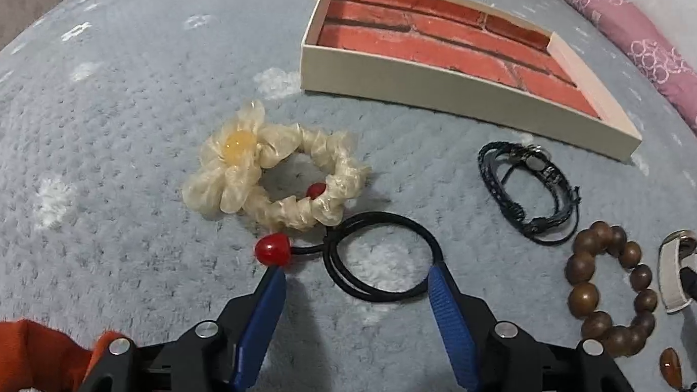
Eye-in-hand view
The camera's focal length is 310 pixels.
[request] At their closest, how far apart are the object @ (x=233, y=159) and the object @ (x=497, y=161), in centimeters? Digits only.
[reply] 7.7
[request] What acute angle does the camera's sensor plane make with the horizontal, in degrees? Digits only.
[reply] 37
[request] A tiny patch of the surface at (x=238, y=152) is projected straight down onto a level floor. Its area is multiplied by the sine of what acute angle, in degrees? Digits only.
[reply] 66
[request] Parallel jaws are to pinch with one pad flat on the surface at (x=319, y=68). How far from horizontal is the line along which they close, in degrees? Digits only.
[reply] 2
